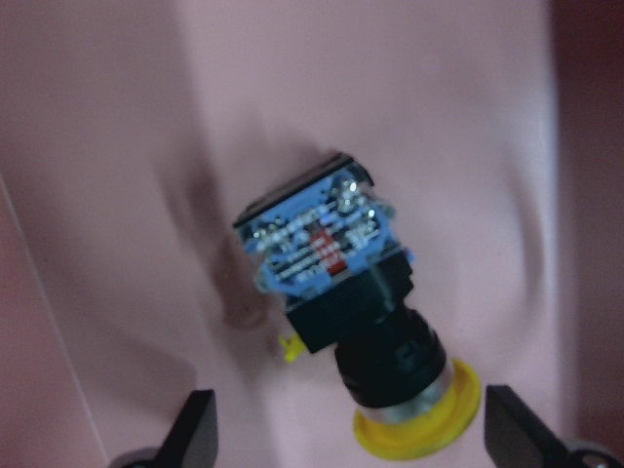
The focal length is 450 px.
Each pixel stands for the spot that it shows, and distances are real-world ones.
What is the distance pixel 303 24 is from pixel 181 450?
11.3cm

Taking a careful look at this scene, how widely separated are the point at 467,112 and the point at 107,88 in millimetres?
99

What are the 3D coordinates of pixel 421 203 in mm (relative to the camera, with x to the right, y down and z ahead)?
(32, -10, 135)

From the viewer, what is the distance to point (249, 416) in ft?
0.494

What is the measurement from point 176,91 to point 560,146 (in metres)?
0.111

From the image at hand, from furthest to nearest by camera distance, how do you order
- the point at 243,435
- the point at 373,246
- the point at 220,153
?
the point at 243,435, the point at 220,153, the point at 373,246

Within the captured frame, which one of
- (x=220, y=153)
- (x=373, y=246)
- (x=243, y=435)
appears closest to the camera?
(x=373, y=246)

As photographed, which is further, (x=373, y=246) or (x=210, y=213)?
(x=210, y=213)

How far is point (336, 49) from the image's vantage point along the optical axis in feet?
0.400

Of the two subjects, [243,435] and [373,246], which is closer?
[373,246]

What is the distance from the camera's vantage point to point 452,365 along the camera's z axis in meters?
0.125

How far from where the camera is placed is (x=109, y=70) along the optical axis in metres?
0.119

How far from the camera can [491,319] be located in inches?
5.77

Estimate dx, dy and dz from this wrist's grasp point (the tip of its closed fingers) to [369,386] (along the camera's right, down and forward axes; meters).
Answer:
(0.002, -0.019, -0.044)

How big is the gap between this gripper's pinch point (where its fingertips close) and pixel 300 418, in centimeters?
1.9

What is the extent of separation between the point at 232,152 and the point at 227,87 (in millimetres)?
17

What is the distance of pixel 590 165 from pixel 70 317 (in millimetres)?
162

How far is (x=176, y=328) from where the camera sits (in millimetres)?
140

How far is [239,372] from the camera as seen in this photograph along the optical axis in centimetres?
14.6

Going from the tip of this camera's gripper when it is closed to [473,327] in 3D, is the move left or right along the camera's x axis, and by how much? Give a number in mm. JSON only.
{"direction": "right", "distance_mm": 40}

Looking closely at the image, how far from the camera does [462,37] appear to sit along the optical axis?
0.123 metres

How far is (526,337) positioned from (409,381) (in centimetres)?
5.9

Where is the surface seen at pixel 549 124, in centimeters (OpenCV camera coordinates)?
(6.8, -3.2, 13.1)

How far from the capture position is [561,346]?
0.151 m

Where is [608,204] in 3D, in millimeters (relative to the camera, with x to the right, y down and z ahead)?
(91, -10, 139)

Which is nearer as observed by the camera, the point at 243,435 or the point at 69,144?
the point at 69,144
